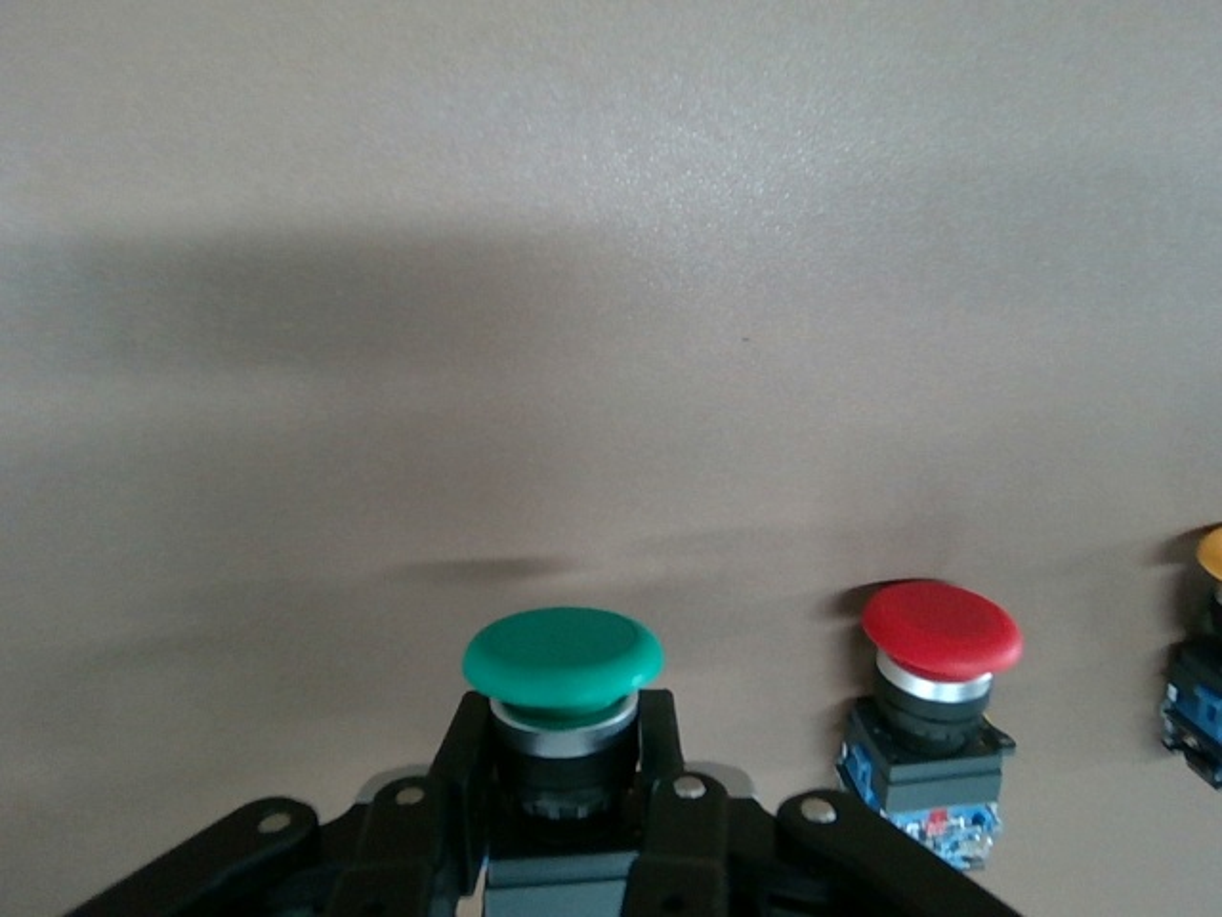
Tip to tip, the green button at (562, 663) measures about 37 mm.
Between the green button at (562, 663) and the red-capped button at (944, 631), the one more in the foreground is the green button.
